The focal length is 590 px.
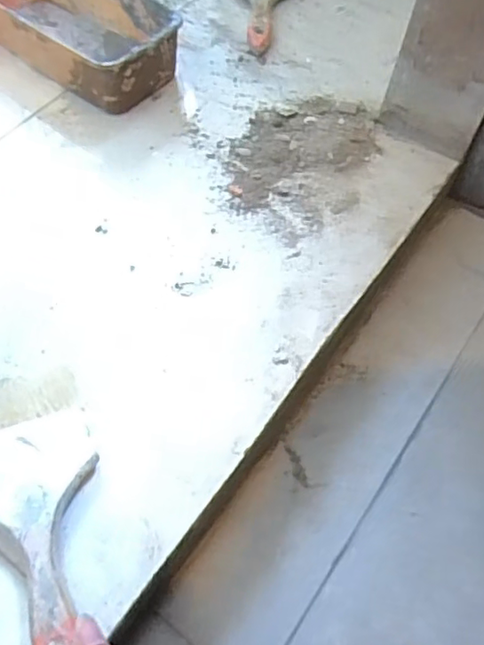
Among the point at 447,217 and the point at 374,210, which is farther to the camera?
the point at 447,217

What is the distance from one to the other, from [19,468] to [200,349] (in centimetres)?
15.8

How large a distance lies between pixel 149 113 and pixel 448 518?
47.1 centimetres

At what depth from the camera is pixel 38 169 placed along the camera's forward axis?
0.562m

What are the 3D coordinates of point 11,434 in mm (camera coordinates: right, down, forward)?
(-158, 77, 407)

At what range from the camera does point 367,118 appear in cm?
61.3

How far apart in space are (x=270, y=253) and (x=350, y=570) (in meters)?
0.260

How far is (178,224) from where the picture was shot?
536mm

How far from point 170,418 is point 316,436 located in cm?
13.5

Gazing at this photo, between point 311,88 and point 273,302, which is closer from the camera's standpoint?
point 273,302

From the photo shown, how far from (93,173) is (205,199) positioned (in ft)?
0.366

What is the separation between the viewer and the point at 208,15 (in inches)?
27.56

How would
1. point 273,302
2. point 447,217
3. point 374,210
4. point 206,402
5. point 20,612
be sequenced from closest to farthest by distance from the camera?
point 20,612 < point 206,402 < point 273,302 < point 374,210 < point 447,217

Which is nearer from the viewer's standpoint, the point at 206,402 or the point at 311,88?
the point at 206,402

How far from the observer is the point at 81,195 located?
1.785 feet

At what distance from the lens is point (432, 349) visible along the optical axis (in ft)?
1.779

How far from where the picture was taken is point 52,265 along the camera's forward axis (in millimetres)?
509

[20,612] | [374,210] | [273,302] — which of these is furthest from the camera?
[374,210]

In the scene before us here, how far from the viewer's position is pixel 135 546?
15.75 inches

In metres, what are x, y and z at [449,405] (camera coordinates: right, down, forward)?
(0.178, 0.071, 0.520)

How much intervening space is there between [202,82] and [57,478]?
0.446 meters

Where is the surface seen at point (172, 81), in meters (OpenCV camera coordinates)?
(-0.075, -0.264, 0.627)

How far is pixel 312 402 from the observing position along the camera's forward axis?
1.703 ft
